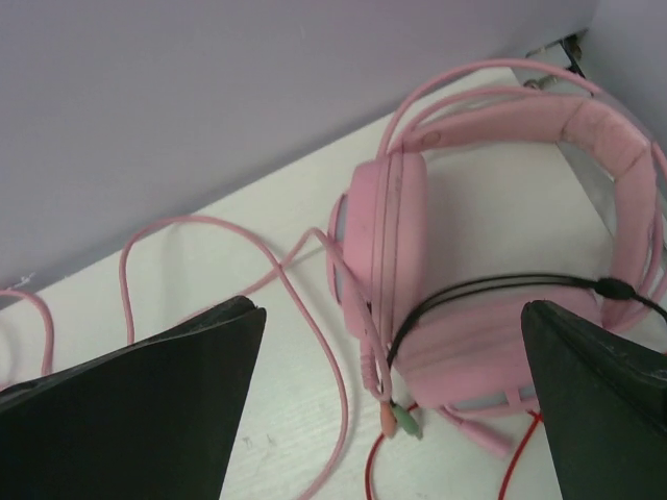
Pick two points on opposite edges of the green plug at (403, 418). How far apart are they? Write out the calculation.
Actual span ≈ 2.7 cm
Edges: (391, 406), (421, 436)
Span in the image = √((421 − 391)² + (436 − 406)²) = 42 px
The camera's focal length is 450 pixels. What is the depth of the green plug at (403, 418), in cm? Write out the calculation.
Distance = focal length × actual span ÷ span in the image = 450 × 2.7 ÷ 42 = 28.9 cm
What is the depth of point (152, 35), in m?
0.197
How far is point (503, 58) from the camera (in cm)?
30.4
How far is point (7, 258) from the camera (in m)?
0.307
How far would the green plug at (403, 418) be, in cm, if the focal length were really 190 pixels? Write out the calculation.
Distance = focal length × actual span ÷ span in the image = 190 × 2.7 ÷ 42 = 12.2 cm
